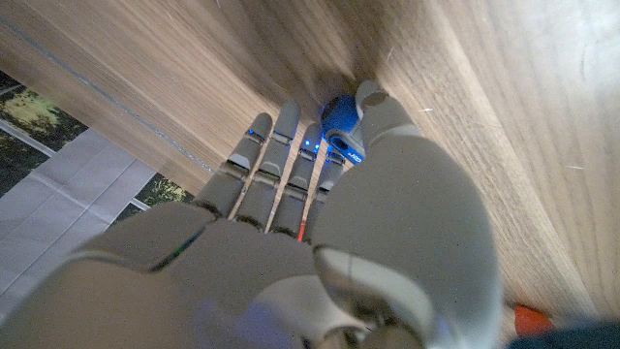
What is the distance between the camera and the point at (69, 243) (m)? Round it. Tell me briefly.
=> The estimated depth of the point at (69, 243) from the camera is 0.43 m.
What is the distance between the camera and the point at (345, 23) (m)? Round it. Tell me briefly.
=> The estimated depth of the point at (345, 23) from the camera is 0.12 m.
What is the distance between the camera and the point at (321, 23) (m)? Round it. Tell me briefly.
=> The estimated depth of the point at (321, 23) from the camera is 0.12 m.
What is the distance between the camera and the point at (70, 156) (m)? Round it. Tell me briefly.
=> The estimated depth of the point at (70, 156) from the camera is 0.45 m.
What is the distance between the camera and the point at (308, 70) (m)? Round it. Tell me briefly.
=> The estimated depth of the point at (308, 70) from the camera is 0.15 m.
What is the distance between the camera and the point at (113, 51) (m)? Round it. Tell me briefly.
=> The estimated depth of the point at (113, 51) from the camera is 0.22 m.
